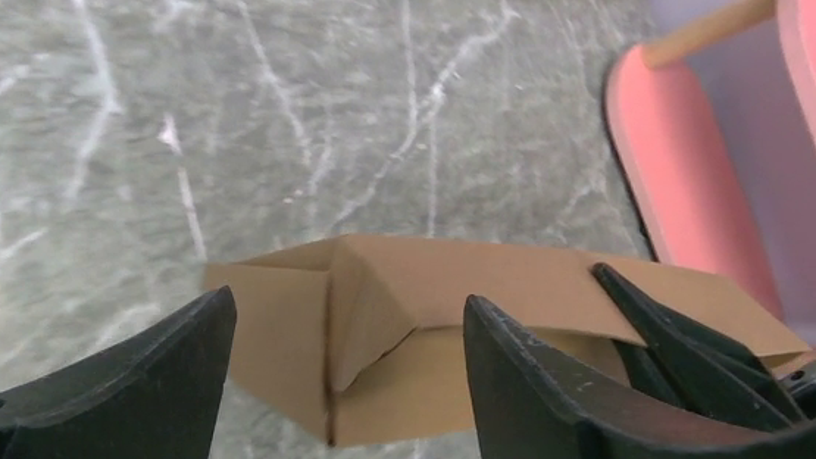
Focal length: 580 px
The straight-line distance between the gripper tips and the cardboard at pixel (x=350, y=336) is 2.1 inches.
